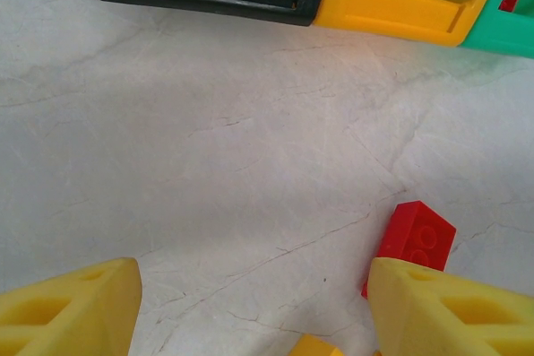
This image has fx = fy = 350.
### how far forward along the gripper's axis is the red brick located at (x=416, y=238) relative to the finger tips
(Unit: inches) Round it. Leave out the unit.
4

### How far should the hand move laterally to line up with the red brick located at (x=416, y=238) (inches)? Round it.
right: 4

